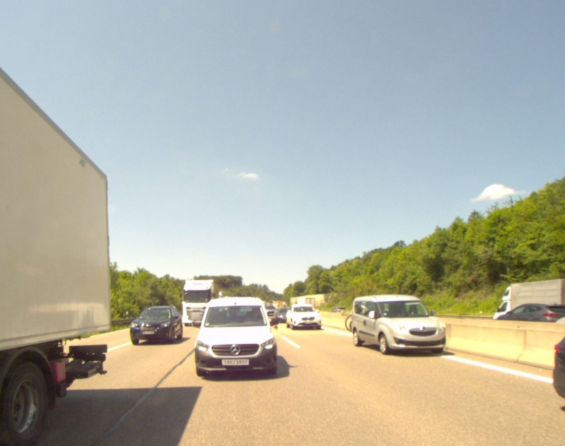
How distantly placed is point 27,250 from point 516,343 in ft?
35.5

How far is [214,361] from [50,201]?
452 cm

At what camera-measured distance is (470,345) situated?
1256 cm

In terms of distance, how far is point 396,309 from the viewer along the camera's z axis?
15.9 metres

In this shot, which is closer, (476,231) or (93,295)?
(93,295)

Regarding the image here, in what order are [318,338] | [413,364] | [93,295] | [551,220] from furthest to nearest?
[551,220], [318,338], [413,364], [93,295]

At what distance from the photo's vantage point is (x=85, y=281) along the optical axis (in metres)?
6.03

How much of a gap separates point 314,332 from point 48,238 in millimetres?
21741

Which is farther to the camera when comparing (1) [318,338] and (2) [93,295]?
(1) [318,338]

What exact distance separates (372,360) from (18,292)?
33.3 ft

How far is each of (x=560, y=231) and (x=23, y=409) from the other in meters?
56.6

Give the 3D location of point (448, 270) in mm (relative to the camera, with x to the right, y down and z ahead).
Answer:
(27227, 8607, 73706)

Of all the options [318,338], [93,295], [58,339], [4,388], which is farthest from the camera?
[318,338]

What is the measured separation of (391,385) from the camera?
8.23 m

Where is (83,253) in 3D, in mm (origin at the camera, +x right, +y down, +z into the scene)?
(-3023, 460, 6118)

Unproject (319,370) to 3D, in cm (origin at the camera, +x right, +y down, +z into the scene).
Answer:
(91, 377, 1035)

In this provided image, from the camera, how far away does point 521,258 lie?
5437 centimetres

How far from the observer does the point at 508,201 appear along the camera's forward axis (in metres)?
67.6

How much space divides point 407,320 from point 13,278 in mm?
11198

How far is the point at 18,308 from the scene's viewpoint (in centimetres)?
403

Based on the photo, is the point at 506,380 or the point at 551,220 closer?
the point at 506,380

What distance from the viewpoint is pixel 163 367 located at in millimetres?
10944

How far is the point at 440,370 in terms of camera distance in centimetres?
1002
